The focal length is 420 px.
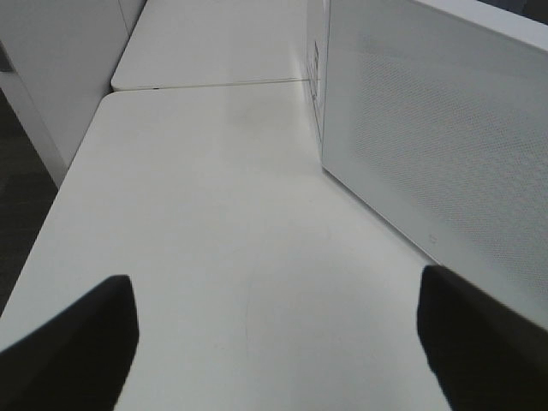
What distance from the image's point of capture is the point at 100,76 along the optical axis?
69.5cm

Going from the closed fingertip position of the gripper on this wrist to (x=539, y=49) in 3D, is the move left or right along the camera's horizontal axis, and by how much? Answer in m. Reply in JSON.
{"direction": "right", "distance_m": 0.159}

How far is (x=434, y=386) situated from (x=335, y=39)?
1.063 ft

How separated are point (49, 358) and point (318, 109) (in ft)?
1.723

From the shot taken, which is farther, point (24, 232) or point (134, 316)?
point (24, 232)

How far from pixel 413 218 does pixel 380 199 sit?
4.6 cm

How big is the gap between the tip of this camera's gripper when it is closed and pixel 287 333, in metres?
0.296

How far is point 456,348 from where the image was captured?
0.099 m

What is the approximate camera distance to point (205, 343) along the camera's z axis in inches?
15.54

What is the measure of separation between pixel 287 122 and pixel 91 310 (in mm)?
550

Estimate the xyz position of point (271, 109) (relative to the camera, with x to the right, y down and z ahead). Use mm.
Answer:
(-1, -120, 652)

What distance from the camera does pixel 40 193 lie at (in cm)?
155.9

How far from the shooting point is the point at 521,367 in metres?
0.075

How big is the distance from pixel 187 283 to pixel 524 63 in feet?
1.150

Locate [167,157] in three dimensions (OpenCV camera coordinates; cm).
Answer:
(-14.6, -4.1, 58.7)

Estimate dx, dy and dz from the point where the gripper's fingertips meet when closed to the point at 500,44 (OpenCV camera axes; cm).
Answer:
(14.6, -12.3, 15.2)

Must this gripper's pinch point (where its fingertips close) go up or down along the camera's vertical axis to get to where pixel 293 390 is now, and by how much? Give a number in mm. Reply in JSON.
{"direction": "down", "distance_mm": 141}

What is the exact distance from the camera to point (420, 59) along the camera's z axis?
33.3 cm

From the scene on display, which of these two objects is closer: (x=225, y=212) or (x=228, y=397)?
(x=228, y=397)

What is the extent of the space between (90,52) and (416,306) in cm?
58.8

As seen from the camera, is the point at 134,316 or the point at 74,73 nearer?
the point at 134,316

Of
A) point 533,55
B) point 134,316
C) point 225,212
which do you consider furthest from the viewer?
point 225,212

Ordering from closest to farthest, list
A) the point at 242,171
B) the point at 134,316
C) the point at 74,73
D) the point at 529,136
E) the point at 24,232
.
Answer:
the point at 134,316, the point at 529,136, the point at 242,171, the point at 74,73, the point at 24,232

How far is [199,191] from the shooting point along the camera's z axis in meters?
0.537

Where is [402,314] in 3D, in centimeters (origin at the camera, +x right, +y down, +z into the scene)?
(12.4, 12.2, 40.5)

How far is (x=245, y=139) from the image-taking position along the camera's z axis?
0.606 m

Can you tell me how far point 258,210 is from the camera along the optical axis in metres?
0.508
